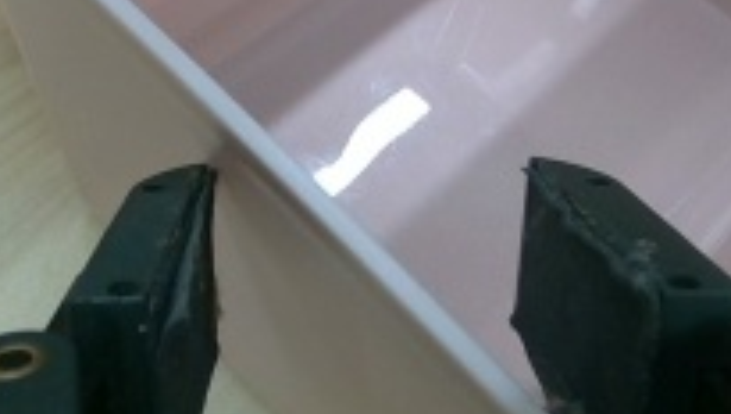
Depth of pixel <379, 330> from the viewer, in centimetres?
8.5
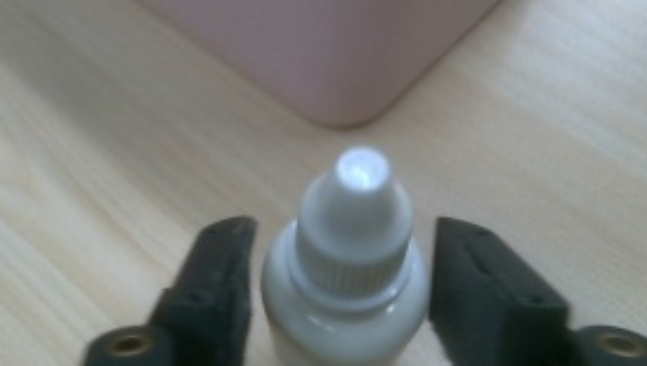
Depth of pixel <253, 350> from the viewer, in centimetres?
13.3
